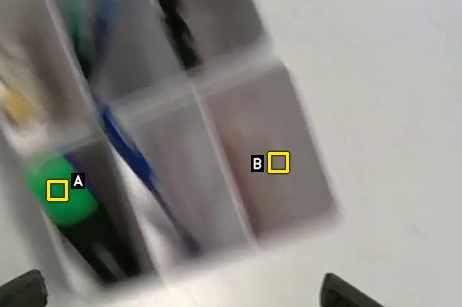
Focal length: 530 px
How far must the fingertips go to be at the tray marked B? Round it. About 19 centimetres
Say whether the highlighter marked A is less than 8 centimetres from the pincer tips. No
